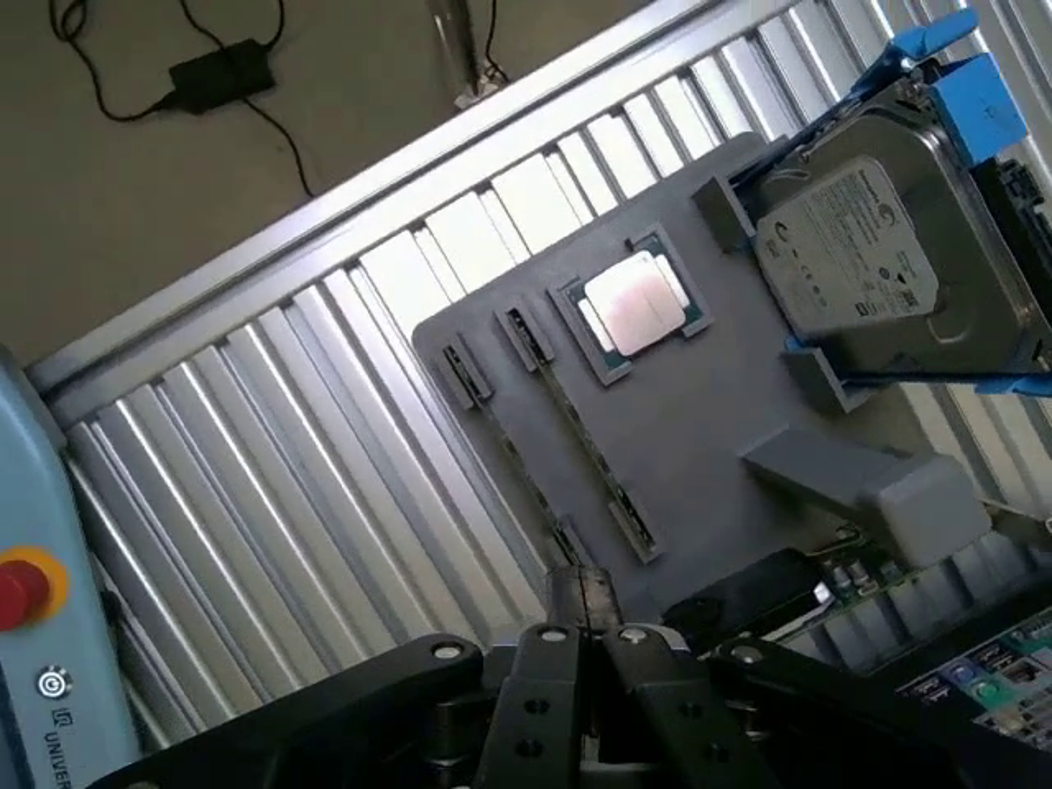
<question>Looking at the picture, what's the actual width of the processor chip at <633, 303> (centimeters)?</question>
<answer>Around 5 cm, I'd say.</answer>
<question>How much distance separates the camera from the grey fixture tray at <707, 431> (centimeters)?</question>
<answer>Roughly 33 cm from the viewpoint.</answer>
